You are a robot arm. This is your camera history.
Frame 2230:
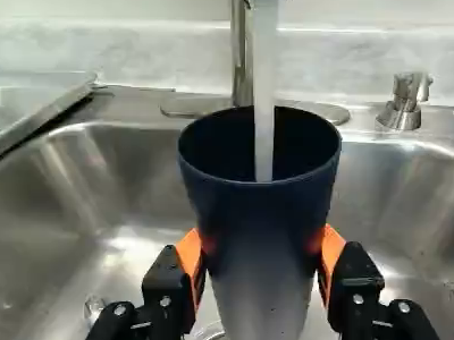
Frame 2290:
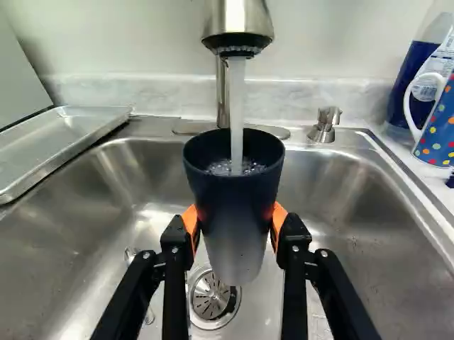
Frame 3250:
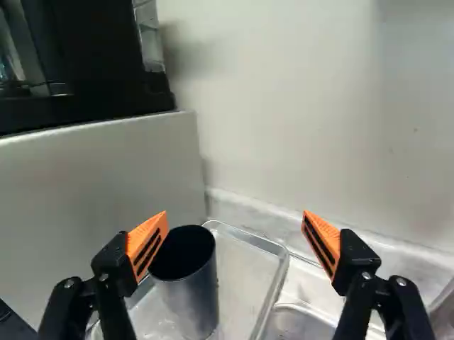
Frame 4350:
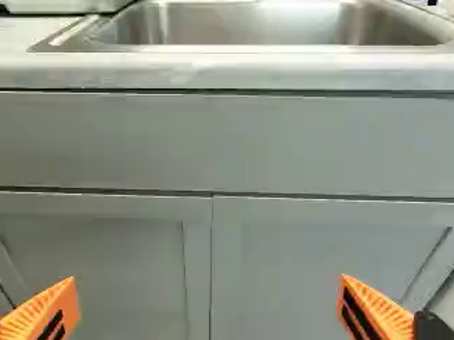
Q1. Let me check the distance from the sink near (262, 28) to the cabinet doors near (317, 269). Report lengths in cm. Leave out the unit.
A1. 56.0

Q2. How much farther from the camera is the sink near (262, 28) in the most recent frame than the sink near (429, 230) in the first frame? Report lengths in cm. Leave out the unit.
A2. 50.6

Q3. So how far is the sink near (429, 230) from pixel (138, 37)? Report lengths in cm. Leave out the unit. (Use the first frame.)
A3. 49.9

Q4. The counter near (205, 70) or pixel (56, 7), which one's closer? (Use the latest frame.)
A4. counter near (205, 70)

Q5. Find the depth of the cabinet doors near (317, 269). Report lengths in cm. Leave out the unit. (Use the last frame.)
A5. 62.5

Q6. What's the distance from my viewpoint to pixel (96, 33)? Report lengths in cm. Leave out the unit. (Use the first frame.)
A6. 45.6

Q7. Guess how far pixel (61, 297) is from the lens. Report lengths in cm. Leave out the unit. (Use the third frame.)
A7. 9.2

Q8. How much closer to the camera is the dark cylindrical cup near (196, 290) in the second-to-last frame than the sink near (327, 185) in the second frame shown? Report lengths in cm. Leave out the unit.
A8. 14.4

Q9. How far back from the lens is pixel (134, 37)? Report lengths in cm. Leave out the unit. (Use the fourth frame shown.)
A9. 68.6

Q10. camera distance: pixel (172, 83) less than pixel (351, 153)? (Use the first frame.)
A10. nope

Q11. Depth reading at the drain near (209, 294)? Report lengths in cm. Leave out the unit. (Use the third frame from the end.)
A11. 33.3

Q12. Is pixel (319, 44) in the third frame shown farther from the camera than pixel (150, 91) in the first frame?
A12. nope

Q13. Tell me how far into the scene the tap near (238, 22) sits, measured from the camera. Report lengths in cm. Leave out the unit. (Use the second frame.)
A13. 10.0

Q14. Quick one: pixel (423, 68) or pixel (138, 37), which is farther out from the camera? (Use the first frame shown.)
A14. pixel (138, 37)

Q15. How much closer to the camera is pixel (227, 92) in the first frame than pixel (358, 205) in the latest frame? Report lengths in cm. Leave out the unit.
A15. 8.4

